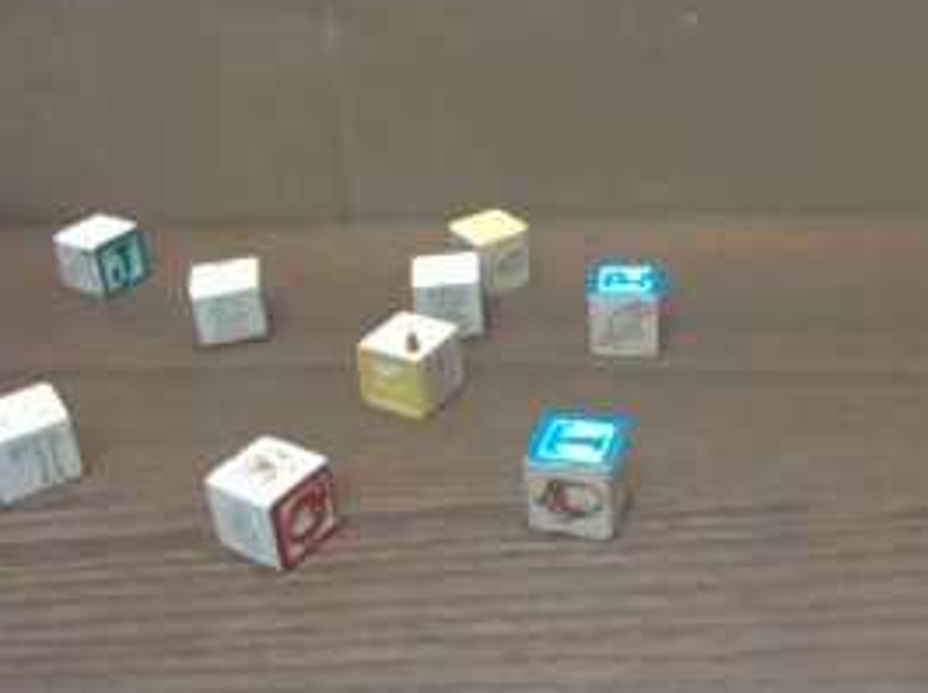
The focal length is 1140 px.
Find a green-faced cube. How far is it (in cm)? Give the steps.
Pixel: (99, 246)
Edges: (60, 269), (140, 243)
Size in the image = sqrt((140 - 60)**2 + (269 - 243)**2) = 84 px
Real size ~ 4.2 cm
Distance from the camera = focal length * real size / size in the image = 1140 * 4.2 / 84 = 57.0 cm
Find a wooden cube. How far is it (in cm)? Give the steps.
Pixel: (271, 491)
Edges: (222, 541), (325, 464)
Size in the image = sqrt((325 - 222)**2 + (541 - 464)**2) = 129 px
Real size ~ 4.6 cm
Distance from the camera = focal length * real size / size in the image = 1140 * 4.6 / 129 = 40.7 cm
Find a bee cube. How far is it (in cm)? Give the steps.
Pixel: (572, 474)
Edges: (576, 414), (576, 533)
Size in the image = 533 - 414 = 119 px
Real size ~ 4.1 cm
Distance from the camera = focal length * real size / size in the image = 1140 * 4.1 / 119 = 39.3 cm
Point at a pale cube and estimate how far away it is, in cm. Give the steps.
Pixel: (19, 425)
Edges: (11, 397), (41, 487)
Size in the image = sqrt((41 - 11)**2 + (487 - 397)**2) = 95 px
Real size ~ 3.6 cm
Distance from the camera = focal length * real size / size in the image = 1140 * 3.6 / 95 = 43.2 cm
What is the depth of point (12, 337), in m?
0.547
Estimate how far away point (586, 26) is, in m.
0.600
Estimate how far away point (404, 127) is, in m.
0.632
